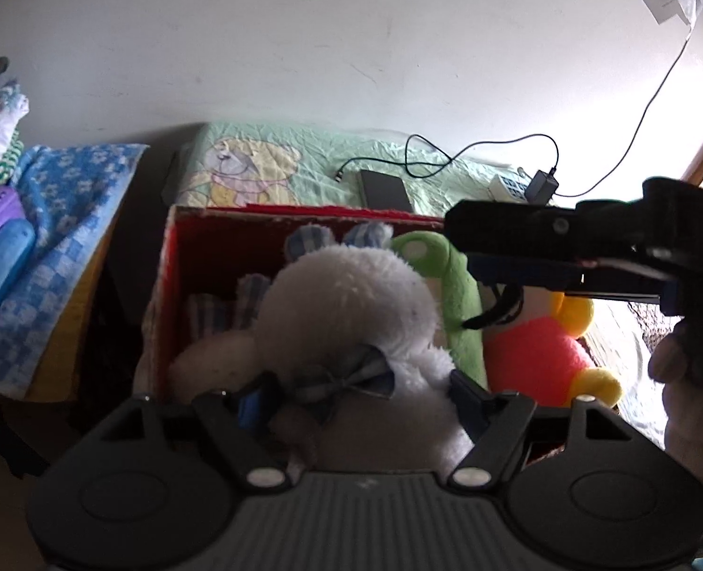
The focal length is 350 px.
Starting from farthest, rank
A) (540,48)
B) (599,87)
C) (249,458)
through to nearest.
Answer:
(599,87) → (540,48) → (249,458)

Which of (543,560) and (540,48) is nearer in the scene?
(543,560)

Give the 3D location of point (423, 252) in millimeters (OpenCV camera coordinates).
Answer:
(43, -20, 207)

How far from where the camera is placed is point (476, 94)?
0.619 m

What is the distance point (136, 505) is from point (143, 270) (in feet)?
2.891

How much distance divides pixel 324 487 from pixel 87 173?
0.552 meters

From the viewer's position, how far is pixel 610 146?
2.532 feet

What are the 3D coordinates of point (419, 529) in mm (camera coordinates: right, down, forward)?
(10, 40, 46)

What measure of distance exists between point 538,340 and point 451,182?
487 mm

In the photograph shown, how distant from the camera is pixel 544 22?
478 mm

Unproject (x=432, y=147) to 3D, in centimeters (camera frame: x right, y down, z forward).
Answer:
(17.5, -30.4, 70.7)

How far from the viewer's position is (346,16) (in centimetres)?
45.5

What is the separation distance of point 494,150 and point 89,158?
0.843m

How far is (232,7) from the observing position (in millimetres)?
399

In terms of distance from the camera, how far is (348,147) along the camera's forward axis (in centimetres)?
60.7

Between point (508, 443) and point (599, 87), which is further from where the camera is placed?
point (599, 87)

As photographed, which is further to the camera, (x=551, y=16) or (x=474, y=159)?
(x=474, y=159)

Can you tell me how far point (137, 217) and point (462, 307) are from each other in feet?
2.404

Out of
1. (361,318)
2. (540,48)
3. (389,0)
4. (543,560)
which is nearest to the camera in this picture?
(543,560)

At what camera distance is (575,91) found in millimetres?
621

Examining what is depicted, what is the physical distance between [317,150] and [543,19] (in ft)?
1.817

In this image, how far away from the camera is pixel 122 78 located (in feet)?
1.405

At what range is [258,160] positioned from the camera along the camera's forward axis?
49.6cm
